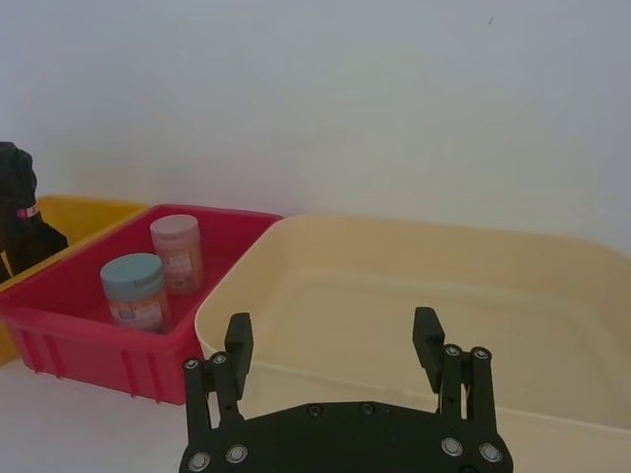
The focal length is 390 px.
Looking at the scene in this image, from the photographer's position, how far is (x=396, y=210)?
1.445 ft

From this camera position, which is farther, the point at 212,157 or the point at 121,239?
the point at 212,157

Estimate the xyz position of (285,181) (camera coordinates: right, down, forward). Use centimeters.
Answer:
(-3.8, -6.6, 46.8)

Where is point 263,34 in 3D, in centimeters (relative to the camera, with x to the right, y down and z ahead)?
(-5.6, -21.2, 40.4)

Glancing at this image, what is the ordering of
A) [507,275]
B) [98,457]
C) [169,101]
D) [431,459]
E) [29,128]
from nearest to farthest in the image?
1. [431,459]
2. [98,457]
3. [507,275]
4. [169,101]
5. [29,128]

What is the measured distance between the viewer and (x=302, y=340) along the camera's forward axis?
0.38 meters

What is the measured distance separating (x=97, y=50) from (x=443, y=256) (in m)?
0.47

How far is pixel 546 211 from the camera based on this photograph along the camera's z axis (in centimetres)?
39.5

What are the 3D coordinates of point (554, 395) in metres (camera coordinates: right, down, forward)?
(0.185, 0.124, 0.300)

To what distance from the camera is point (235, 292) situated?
13.48 inches

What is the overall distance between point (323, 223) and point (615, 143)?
29.5cm

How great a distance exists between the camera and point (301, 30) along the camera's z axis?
0.39 metres

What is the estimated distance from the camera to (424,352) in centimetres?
15.7

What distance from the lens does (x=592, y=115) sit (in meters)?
0.35

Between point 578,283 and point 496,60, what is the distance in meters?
0.24

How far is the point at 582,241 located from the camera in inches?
15.20

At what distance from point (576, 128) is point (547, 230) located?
10.4cm

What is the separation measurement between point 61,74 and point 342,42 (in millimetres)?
363

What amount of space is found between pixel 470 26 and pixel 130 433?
0.44m

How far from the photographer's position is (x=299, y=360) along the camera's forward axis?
0.35m

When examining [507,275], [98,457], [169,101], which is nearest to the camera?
[98,457]

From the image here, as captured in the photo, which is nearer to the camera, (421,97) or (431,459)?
(431,459)

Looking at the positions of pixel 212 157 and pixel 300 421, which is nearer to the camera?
pixel 300 421
